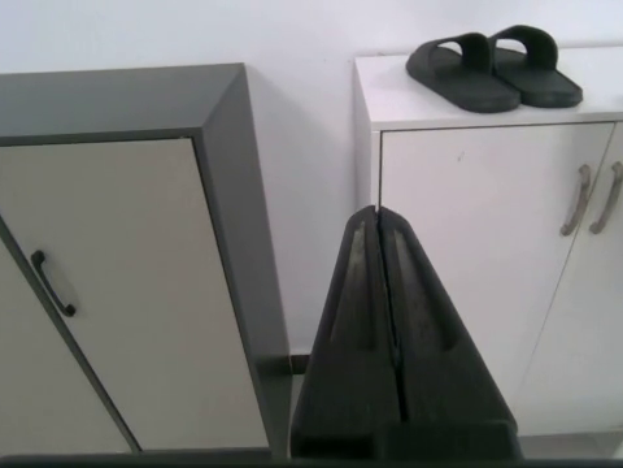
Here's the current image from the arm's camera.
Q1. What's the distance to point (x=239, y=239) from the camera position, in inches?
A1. Approximately 25.3 in

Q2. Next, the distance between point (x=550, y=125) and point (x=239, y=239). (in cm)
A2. Approximately 44.1 cm

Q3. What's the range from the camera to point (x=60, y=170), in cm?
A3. Approximately 51.4 cm

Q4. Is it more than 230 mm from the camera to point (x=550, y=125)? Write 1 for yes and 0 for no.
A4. 1

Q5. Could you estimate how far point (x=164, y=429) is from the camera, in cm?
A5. Approximately 86.7 cm

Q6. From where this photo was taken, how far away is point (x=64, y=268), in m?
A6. Approximately 0.606 m

